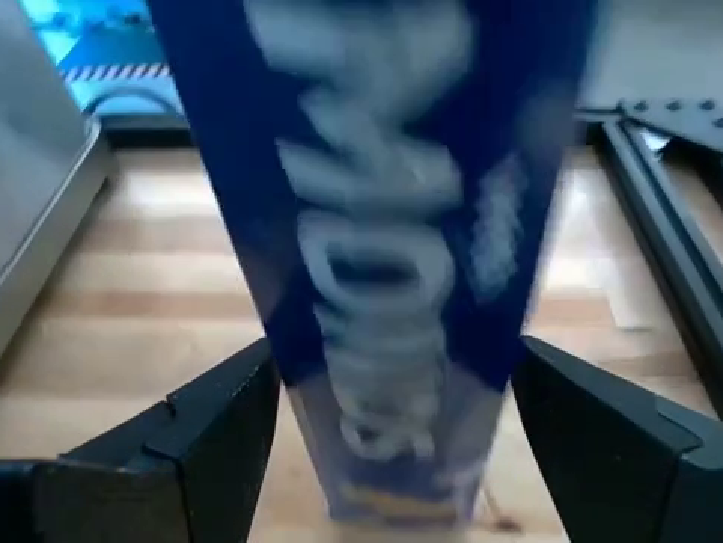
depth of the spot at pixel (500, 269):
7.2 centimeters.
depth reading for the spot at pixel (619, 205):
27.8 centimeters.
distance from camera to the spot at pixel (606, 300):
23.4 centimeters.
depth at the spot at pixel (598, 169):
30.0 centimeters.
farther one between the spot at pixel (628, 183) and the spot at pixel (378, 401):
The spot at pixel (628, 183).
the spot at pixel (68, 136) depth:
27.4 centimeters.
